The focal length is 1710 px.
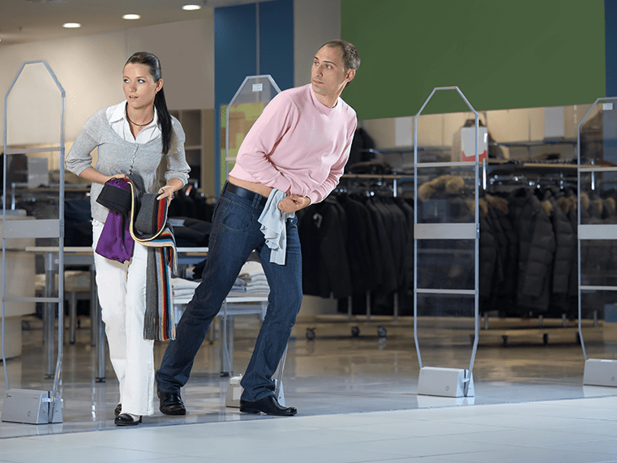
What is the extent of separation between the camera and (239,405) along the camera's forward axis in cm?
674

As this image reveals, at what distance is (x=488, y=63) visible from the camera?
1382 cm

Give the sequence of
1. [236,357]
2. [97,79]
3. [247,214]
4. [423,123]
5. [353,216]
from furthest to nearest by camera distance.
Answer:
[97,79]
[353,216]
[236,357]
[423,123]
[247,214]

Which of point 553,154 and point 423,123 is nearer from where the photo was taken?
point 423,123

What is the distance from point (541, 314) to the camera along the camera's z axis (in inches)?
546

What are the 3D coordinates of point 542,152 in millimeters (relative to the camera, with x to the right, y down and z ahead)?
(2031, -682, 14855)

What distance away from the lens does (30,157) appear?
6.77 m

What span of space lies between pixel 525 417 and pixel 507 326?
28.8ft

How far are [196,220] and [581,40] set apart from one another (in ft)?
14.3

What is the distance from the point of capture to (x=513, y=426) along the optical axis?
6.11 m

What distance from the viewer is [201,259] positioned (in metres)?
9.94

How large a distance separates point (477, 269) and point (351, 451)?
2.87 meters

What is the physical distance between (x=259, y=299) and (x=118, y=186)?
308cm

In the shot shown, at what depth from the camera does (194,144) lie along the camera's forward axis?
1772 centimetres

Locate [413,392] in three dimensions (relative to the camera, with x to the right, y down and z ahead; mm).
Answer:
(490, 751, 7978)

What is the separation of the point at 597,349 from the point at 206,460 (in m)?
5.01

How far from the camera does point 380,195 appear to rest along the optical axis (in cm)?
1464

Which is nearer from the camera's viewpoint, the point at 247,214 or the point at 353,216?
the point at 247,214

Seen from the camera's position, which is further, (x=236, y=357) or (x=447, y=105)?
(x=447, y=105)

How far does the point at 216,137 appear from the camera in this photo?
54.0 ft

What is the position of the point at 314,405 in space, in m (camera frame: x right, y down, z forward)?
(0.02, 0.72, 7.14)

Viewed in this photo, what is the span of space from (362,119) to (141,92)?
902 centimetres

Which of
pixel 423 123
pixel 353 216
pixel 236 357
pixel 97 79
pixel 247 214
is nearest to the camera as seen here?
pixel 247 214
